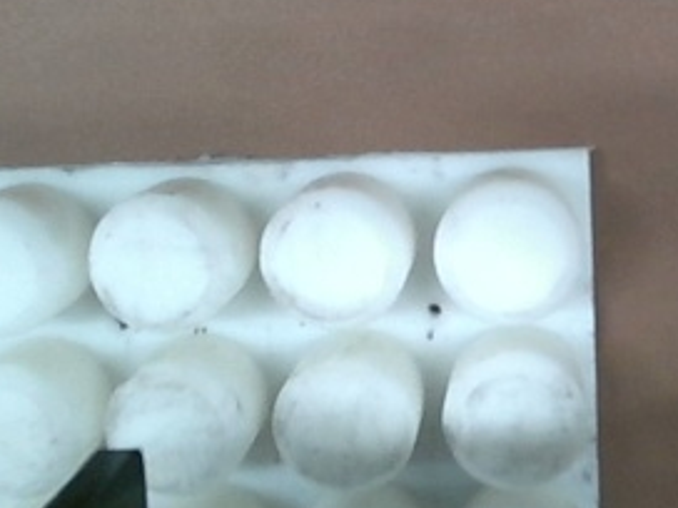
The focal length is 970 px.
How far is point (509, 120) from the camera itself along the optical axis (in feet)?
0.618

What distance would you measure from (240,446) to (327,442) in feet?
0.058

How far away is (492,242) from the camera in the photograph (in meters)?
0.178

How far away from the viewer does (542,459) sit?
0.184 meters

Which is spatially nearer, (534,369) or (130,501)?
(130,501)

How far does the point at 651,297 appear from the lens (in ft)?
0.629

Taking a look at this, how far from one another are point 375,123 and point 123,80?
52 mm

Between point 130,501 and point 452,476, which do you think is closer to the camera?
point 130,501

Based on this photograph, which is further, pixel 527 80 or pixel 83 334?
pixel 83 334

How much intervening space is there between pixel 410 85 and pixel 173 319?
6.3 centimetres

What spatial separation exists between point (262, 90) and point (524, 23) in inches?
2.13

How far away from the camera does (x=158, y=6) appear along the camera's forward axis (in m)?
0.196

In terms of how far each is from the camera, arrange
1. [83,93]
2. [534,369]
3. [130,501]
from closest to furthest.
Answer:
[130,501] < [534,369] < [83,93]

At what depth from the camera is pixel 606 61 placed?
181 millimetres

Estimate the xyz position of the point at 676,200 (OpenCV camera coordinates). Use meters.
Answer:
(0.067, -0.010, 0.186)

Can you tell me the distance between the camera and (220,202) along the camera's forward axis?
194 millimetres

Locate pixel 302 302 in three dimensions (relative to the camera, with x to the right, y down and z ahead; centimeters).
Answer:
(-0.6, 0.9, 18.5)

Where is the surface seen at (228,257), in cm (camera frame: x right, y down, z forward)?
(-2.0, 0.0, 19.1)

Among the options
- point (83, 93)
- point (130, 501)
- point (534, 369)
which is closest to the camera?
point (130, 501)

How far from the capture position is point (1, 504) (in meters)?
0.219

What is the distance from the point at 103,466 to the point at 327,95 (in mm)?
81

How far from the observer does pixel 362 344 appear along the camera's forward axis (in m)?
0.197

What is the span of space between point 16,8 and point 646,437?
156mm
